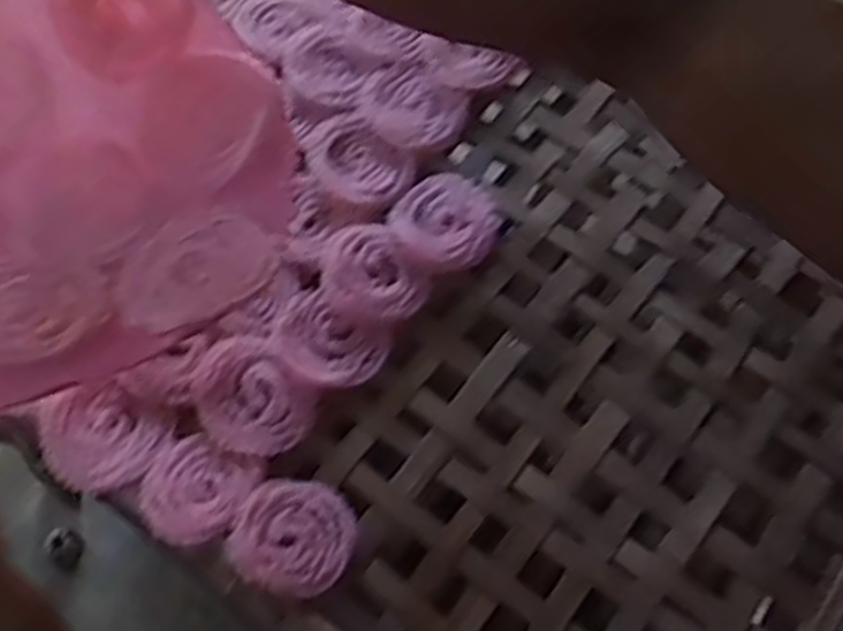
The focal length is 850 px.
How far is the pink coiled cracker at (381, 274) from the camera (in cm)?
59.1
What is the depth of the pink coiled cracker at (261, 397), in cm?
55.4
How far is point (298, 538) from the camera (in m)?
0.514
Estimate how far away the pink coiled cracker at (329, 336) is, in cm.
57.4
